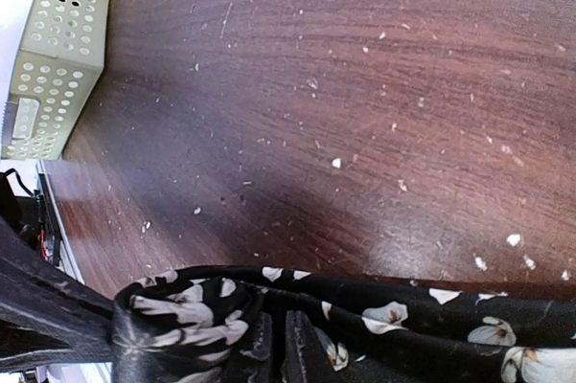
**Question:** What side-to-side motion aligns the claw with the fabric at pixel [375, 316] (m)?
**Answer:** right: 0.026 m

